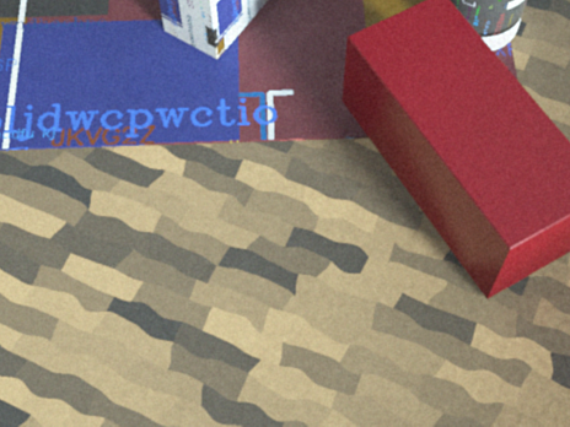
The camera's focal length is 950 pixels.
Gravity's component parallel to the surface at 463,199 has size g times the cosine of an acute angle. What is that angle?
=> 1°
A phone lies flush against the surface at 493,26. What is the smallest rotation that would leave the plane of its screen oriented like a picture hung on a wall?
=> 0°
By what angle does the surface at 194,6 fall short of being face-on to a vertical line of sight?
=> 90°
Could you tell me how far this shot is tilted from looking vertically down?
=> 28°
